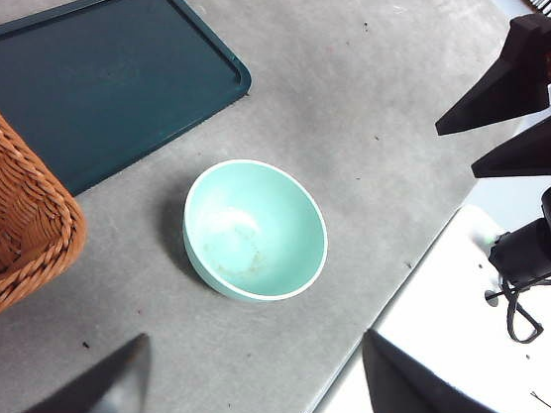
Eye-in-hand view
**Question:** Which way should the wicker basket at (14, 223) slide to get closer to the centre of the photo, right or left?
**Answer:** right

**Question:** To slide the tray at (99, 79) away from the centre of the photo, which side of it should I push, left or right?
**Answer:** right

